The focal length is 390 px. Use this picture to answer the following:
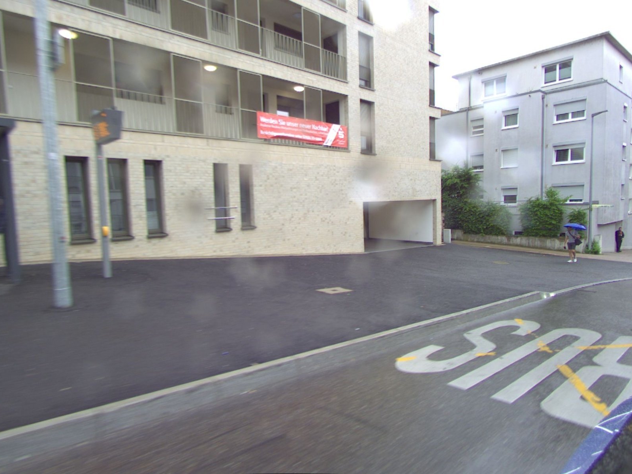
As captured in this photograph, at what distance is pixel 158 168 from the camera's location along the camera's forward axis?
451 inches

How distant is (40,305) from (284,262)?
7.36m

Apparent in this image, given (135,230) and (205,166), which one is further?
(205,166)

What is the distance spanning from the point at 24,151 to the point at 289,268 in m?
7.07

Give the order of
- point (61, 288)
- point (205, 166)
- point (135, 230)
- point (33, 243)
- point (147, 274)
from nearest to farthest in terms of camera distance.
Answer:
1. point (61, 288)
2. point (147, 274)
3. point (33, 243)
4. point (135, 230)
5. point (205, 166)

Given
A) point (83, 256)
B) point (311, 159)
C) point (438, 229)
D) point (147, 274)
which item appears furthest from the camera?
point (438, 229)

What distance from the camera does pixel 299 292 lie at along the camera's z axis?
801 cm

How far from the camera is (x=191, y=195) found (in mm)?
11957

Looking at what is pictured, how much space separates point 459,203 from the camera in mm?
29785

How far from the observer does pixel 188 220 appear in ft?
39.1

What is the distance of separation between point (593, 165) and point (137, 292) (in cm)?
2980

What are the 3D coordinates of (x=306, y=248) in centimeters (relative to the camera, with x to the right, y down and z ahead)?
(-41, 43, 1560)

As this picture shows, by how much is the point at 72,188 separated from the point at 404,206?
18.5 m

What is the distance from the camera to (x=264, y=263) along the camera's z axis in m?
11.7

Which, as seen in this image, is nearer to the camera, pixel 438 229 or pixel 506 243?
pixel 438 229

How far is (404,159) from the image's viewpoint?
2043cm

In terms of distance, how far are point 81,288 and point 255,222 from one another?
24.7ft

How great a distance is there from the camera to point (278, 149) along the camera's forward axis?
14.4 meters

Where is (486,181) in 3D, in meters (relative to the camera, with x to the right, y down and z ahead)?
(12.93, -4.04, 30.70)

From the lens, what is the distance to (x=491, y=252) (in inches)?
800

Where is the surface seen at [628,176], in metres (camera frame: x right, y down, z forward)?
(22.83, -4.28, 30.05)

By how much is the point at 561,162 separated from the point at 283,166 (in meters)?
22.8

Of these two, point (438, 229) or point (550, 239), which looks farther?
point (550, 239)
